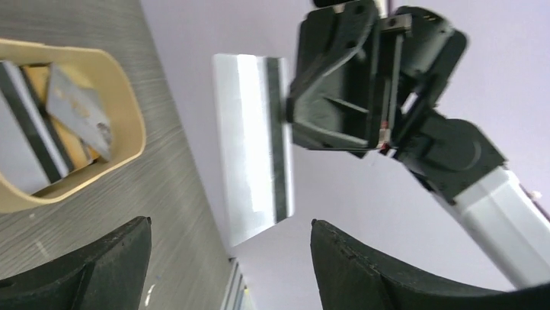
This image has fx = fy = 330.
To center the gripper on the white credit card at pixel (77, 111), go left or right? left
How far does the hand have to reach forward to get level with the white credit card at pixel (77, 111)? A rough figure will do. 152 millimetres
